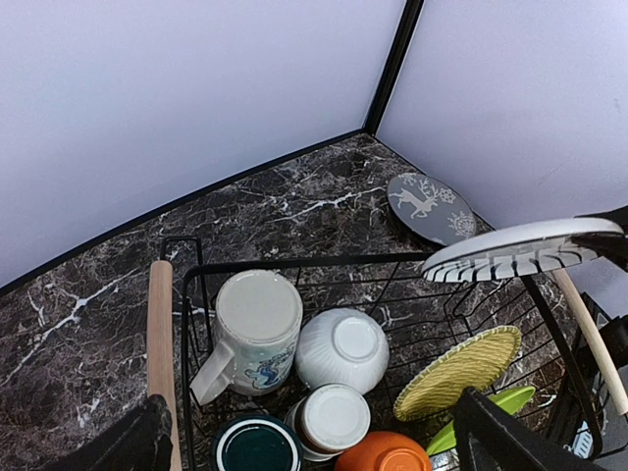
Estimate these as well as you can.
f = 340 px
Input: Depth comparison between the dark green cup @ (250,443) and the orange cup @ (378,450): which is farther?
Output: orange cup
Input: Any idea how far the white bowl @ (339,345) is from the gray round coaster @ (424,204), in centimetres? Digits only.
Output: 43.4
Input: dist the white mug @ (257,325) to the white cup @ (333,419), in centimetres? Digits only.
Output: 11.4
